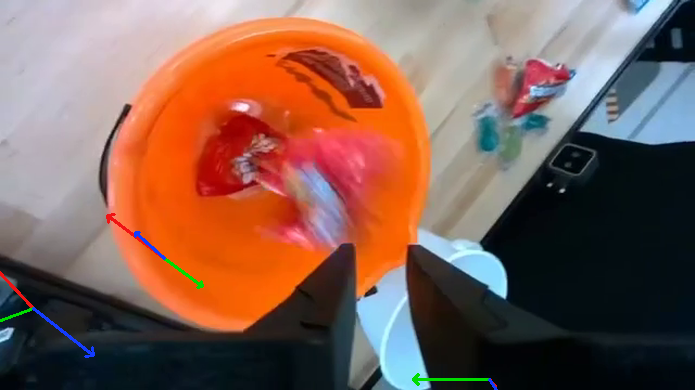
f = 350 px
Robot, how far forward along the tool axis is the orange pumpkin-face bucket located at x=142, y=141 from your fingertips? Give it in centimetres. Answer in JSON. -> {"result_cm": 4.4}
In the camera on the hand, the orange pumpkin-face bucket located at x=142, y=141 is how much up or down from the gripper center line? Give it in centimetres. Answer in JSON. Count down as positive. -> {"down_cm": -2.9}
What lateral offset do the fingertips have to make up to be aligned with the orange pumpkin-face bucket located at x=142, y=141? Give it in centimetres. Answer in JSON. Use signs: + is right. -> {"right_cm": -9.5}
